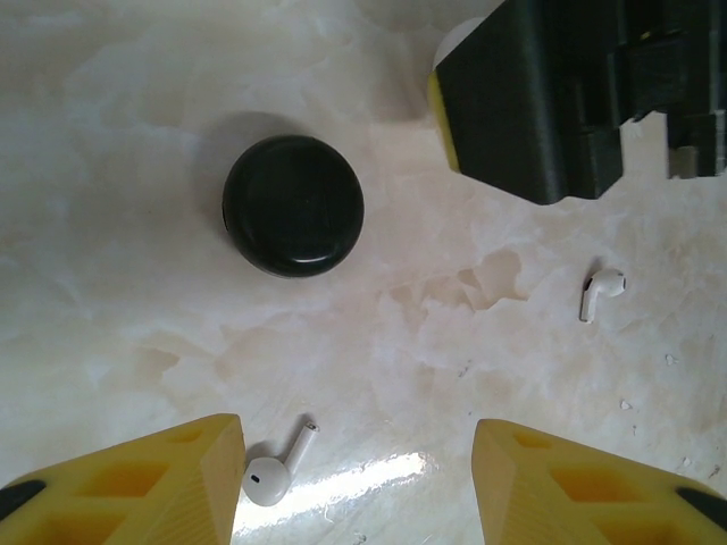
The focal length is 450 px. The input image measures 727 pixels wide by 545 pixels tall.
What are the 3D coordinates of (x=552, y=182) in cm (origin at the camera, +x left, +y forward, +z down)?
(-5.8, 13.2, -2.8)

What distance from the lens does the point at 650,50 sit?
10.6cm

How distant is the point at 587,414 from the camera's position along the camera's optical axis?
24.6cm

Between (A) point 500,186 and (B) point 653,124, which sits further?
(B) point 653,124

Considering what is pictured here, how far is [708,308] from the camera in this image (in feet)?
0.994

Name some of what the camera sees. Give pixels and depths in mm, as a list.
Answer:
- closed round black charging case (293, 207): 147 mm

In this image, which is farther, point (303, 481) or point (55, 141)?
point (303, 481)

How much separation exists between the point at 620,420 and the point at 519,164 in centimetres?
20.2

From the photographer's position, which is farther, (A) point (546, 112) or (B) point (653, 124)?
(B) point (653, 124)

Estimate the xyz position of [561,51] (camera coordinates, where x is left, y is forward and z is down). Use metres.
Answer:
(-0.056, 0.120, -0.061)

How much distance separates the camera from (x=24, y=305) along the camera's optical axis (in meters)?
0.130

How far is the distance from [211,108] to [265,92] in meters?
0.021

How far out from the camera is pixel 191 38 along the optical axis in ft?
0.492

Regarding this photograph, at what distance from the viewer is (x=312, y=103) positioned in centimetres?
17.0

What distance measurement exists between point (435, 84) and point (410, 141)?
1.74 inches

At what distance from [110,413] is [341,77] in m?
0.146

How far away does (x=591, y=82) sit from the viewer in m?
0.117

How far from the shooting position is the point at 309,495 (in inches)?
6.75
